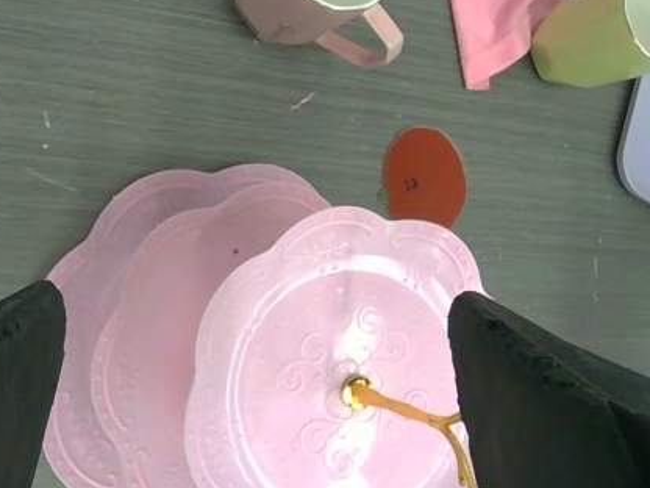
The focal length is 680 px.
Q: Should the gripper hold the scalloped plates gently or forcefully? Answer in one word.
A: Gently
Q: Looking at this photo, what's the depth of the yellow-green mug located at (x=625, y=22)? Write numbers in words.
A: Twenty inches
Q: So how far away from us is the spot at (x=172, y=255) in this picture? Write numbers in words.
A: Fourteen inches
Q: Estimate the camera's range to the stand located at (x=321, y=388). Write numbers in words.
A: Eleven inches
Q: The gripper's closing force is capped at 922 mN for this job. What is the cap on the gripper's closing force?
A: 922 mN
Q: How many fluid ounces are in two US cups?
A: 16 fluid ounces
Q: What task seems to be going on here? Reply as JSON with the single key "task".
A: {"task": "handling or arranging scalloped plates on a table"}
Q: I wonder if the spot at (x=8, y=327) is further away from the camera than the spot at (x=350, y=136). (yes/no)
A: No
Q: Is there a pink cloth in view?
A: Yes, near the top edge.
